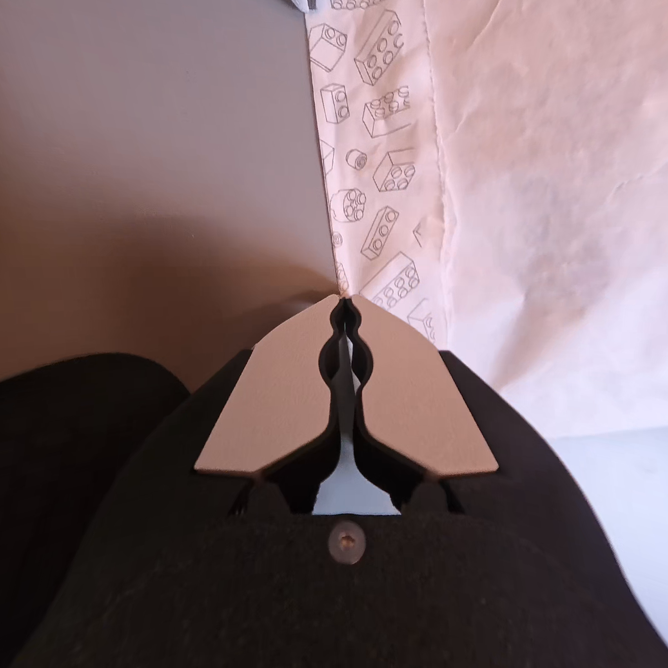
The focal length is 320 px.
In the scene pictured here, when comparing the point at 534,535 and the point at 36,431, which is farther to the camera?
the point at 36,431

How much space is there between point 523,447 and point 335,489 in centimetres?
10.7

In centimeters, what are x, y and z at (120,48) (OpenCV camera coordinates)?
(-9.6, -12.9, 14.1)

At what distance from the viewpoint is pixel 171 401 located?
0.481ft

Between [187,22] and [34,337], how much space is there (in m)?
0.162

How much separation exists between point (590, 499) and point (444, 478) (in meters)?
0.137

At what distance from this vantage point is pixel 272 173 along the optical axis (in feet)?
0.464

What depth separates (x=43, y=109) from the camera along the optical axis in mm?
147

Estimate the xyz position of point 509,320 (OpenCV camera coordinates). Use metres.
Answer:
(0.070, -0.006, 0.122)

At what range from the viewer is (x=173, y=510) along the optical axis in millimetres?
60

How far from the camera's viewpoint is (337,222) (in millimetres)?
140

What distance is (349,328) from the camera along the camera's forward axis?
12.2 centimetres

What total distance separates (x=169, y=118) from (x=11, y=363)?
139mm

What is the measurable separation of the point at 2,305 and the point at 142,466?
0.156 m

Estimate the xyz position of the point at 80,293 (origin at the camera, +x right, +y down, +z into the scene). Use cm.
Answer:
(-12.0, -2.0, 15.5)

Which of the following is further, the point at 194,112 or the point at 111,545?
the point at 194,112

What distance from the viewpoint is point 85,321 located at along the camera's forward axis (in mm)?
156

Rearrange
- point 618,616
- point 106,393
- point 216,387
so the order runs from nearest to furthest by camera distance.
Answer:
point 618,616 < point 216,387 < point 106,393

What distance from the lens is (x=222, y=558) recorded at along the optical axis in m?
0.050

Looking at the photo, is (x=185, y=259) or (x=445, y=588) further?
(x=185, y=259)

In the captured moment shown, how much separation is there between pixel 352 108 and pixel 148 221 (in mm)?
106

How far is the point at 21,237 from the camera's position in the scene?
15.4 centimetres

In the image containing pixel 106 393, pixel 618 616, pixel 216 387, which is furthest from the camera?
pixel 106 393
